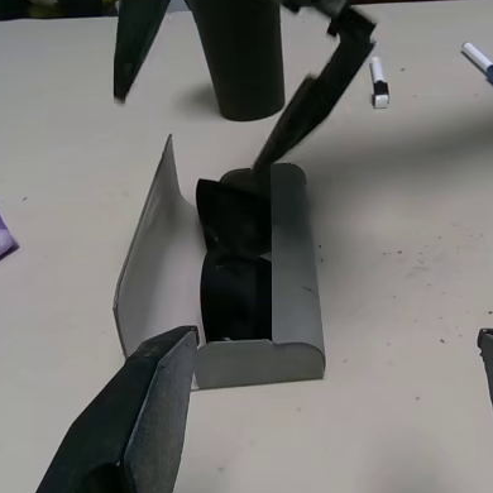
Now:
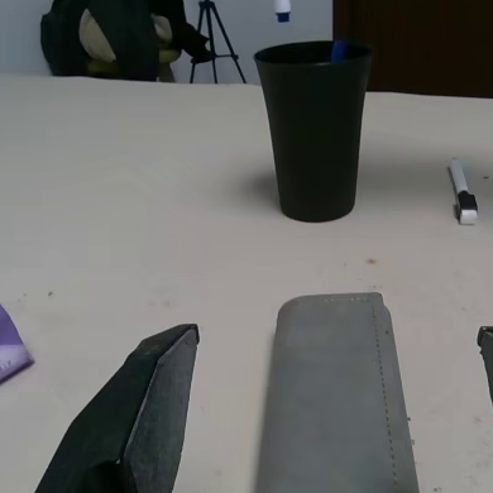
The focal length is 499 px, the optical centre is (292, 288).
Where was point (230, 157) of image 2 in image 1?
[174, 76]
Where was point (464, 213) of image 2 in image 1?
[378, 98]
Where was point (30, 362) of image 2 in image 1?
[16, 246]
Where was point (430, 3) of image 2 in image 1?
out of view
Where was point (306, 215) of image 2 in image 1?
[243, 115]
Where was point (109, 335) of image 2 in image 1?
[79, 221]
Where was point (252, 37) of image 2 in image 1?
out of view
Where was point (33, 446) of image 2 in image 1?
[28, 299]
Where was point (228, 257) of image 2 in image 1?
[175, 155]
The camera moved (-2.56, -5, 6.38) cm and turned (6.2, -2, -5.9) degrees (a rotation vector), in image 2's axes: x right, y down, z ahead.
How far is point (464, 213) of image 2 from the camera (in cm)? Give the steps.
Same point in image 1: (378, 98)
Lens distortion: small
Corrected for the turn = (378, 98) rotated by (-6.2, 2, 5.9) degrees = (409, 167)
Shift in x = 409 − 464 = -55 px
Pixels from centre = 409 − 292 = 117 px
Depth = (focal length × move right − pixels from centre × move ahead) / shift = (499 × (-2.56) − 117 × 6.38) / (-55) = (-1277.44 − 746.46) / (-55) = -2023.9 / (-55) = 36.8 cm
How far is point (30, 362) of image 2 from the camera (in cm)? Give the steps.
Same point in image 1: (16, 246)
Lens distortion: small
Corrected for the turn = (16, 246) rotated by (-6.2, 2, 5.9) degrees = (43, 274)
Shift in y = 274 − 362 = -88 px
Pixels from centre = 274 − 288 = -14 px
Depth = (focal length × move down − pixels from centre × move ahead) / shift = (499 × (-5) − (-14) × 6.38) / (-88) = (-2495 − (-89.32)) / (-88) = -2405.68 / (-88) = 27.3 cm
